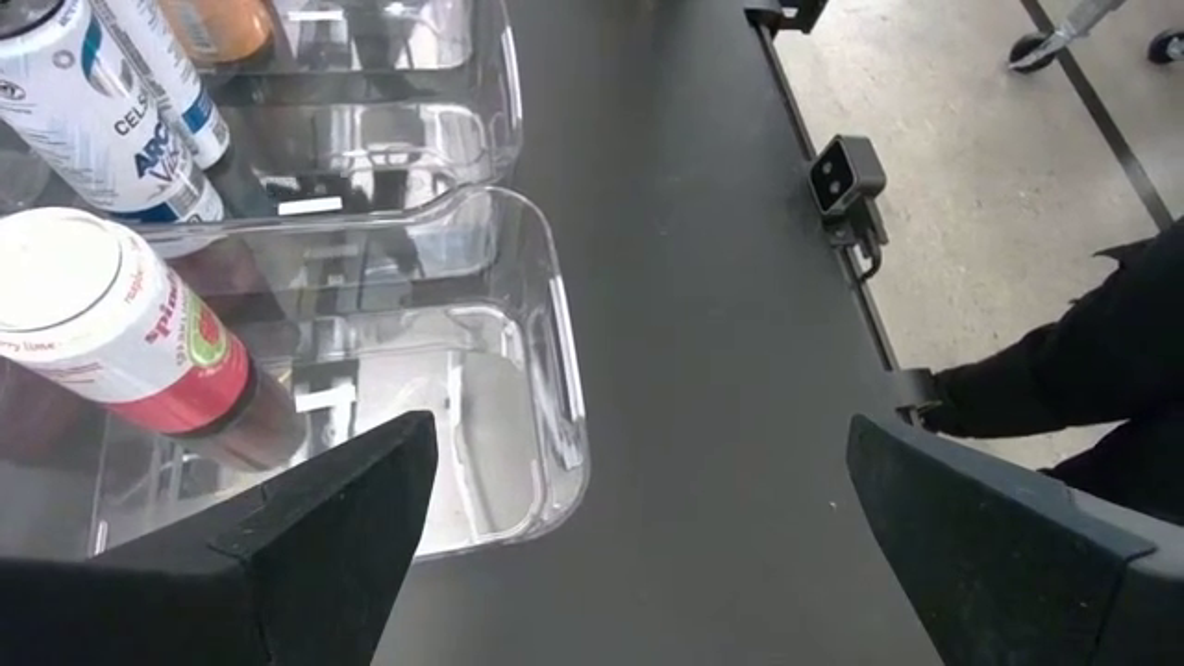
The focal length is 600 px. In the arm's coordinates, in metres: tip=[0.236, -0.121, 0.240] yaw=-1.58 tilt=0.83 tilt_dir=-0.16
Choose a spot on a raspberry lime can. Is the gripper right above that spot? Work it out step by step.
Raspberry lime can: pixel (108, 330)
Spot straight below the gripper: (544, 575)
Offset right in the picture ≈ -0.180 m
Offset up in the picture ≈ 0.073 m
Picture right, in the arm's axes = (cos(yaw), sin(yaw)) = (cos(-1.58), sin(-1.58)) = (-0.009, -1.000)
Picture up, in the arm's axes = (-sin(yaw), cos(yaw)) = (1.000, -0.009)
Move = offset right × picture right + offset up × picture up = -0.180 × (-0.009, -1.000) + 0.073 × (1.000, -0.009) = (0.075, 0.179) m
Target = tip + move = (0.236, -0.121) + (0.075, 0.179) = (0.311, 0.058) m
Distance to move = √(0.075² + 0.179²) = 0.194 m
Lined up (within 0.02 m)? 0.194 ≥ 0.02, so no
